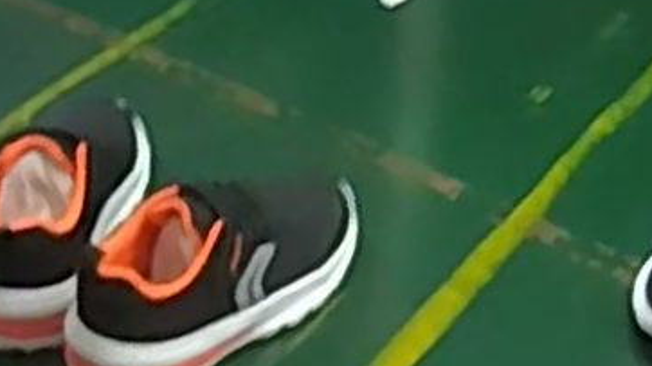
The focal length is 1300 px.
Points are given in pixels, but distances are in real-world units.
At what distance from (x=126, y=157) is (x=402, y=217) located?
0.652 ft

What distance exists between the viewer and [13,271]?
30.65 inches

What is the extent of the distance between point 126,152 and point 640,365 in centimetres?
37.0

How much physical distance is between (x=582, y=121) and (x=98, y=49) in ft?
1.283

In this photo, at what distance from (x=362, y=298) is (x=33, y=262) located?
23.5 cm

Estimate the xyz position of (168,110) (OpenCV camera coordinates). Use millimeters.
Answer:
(-121, -55, 1011)

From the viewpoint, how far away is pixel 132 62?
1.054m

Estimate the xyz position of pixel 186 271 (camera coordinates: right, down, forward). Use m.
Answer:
(-0.080, 0.051, 0.749)

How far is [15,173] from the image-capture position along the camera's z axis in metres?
0.801

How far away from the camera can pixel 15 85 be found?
3.431 feet

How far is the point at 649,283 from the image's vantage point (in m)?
0.813

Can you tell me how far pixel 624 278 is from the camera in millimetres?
858

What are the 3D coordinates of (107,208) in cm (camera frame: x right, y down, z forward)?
(-14.4, 1.7, 86.4)

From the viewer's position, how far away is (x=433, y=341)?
31.95 inches

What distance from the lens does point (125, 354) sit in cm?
75.3

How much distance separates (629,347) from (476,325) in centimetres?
9.8

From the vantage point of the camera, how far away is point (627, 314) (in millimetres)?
834

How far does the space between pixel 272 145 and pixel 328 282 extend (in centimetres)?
18.1
